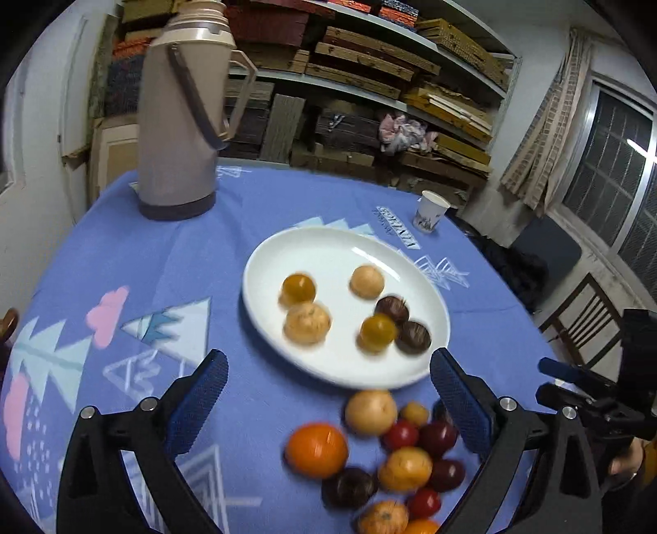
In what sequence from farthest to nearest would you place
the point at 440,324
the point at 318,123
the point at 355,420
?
1. the point at 318,123
2. the point at 440,324
3. the point at 355,420

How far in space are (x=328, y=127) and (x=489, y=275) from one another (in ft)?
3.713

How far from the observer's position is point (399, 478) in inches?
5.66

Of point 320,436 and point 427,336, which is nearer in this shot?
point 320,436

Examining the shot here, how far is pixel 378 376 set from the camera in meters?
0.241

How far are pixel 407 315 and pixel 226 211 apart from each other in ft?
1.134

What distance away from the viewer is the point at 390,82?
106.7 cm

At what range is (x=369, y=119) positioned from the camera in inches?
47.09

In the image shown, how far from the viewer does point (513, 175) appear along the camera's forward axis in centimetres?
121.7

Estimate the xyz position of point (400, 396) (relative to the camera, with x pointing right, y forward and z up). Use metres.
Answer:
(0.075, 0.241, -0.123)

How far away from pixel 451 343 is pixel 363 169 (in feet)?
4.219

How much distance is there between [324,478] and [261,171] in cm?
61.4

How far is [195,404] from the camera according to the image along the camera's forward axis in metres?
0.076

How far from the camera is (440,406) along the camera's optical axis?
0.730ft

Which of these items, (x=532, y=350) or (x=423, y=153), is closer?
(x=532, y=350)

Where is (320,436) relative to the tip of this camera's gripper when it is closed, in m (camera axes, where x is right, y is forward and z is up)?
(-0.006, 0.027, -0.078)

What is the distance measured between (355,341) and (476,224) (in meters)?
1.794

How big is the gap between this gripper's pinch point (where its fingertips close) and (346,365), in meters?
0.127

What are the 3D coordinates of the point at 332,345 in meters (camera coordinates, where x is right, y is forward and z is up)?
(0.003, 0.261, -0.069)

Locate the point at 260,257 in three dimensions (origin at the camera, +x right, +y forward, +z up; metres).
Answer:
(-0.083, 0.296, 0.027)

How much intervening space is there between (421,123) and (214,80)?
1.395 meters

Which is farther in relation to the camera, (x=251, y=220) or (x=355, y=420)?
(x=251, y=220)

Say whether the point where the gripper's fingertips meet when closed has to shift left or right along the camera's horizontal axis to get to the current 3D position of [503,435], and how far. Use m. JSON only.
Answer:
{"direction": "right", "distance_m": 0.051}

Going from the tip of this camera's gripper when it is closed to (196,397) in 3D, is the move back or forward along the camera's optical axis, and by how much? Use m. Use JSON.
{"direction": "back", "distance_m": 0.054}

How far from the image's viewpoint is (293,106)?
1.090 meters

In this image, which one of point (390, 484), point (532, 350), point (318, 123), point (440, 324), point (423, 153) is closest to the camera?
point (390, 484)

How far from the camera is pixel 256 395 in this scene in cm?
20.5
